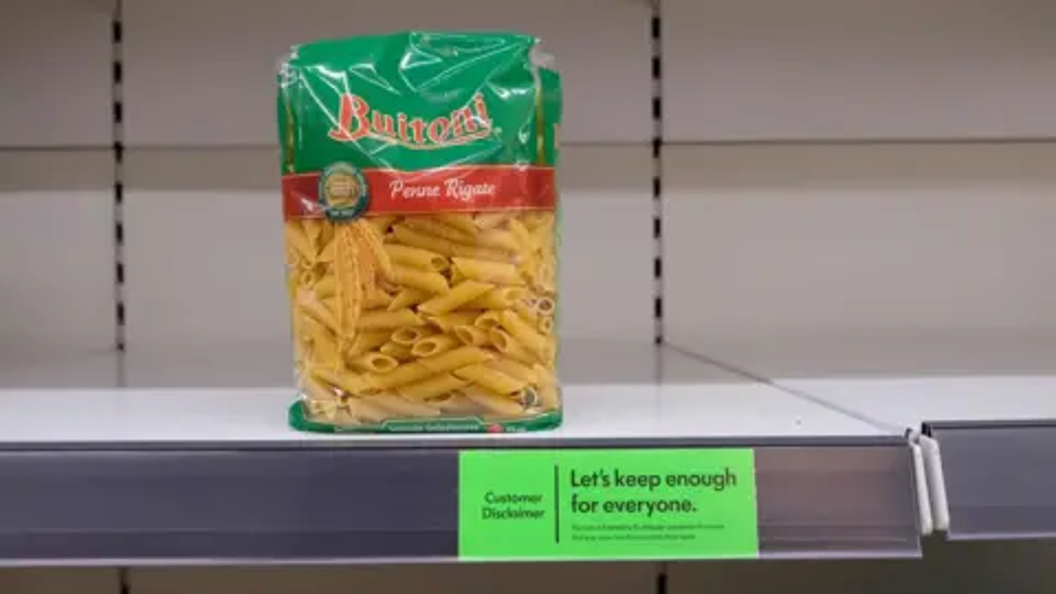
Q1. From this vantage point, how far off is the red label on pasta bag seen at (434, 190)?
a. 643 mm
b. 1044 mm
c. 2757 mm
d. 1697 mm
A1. b. 1044 mm

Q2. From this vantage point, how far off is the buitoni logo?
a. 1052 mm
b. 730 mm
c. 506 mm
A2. a. 1052 mm

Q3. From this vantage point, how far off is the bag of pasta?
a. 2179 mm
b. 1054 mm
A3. b. 1054 mm

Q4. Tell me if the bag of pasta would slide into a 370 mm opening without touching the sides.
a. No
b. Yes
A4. b. Yes

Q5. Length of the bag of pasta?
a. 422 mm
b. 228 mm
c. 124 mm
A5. b. 228 mm

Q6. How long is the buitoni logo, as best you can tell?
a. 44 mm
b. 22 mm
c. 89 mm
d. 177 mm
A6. c. 89 mm

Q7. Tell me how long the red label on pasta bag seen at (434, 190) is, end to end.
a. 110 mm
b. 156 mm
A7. b. 156 mm

